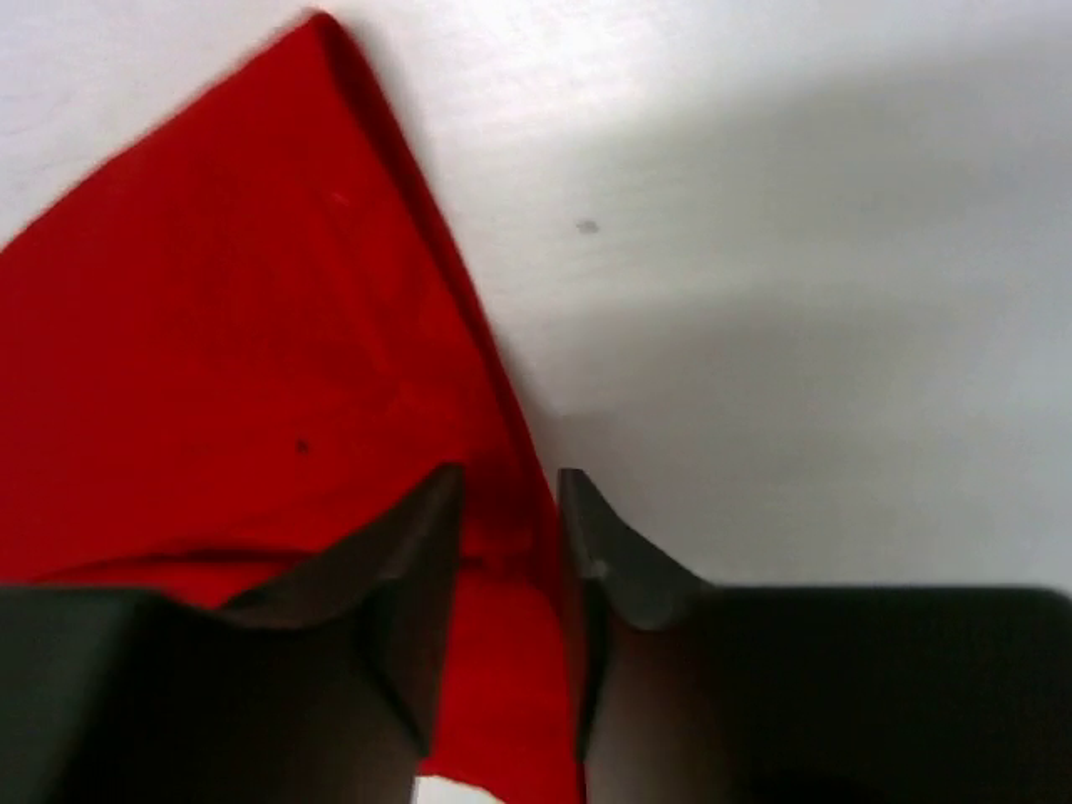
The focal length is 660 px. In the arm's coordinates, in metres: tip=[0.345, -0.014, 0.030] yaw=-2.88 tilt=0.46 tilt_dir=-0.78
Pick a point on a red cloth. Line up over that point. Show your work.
Red cloth: at (247, 347)
Where the gripper would land: (526, 451)
Error right in the image ~ -0.073 m
Error up in the image ~ 0.021 m
Image right, in the arm's axes = (cos(yaw), sin(yaw)) = (cos(-2.88), sin(-2.88)) = (-0.966, -0.259)
Image up, in the arm's axes = (-sin(yaw), cos(yaw)) = (0.259, -0.966)
Move = error right * image right + error up * image up = -0.073 * (-0.966, -0.259) + 0.021 * (0.259, -0.966) = (0.076, -0.001) m
Goal = tip + move = (0.345, -0.014) + (0.076, -0.001) = (0.421, -0.015) m
Distance to move = sqrt(0.076**2 + (-0.001)**2) = 0.076 m
Lined up before moving (within 0.02 m)? 0.076 >= 0.02, so no
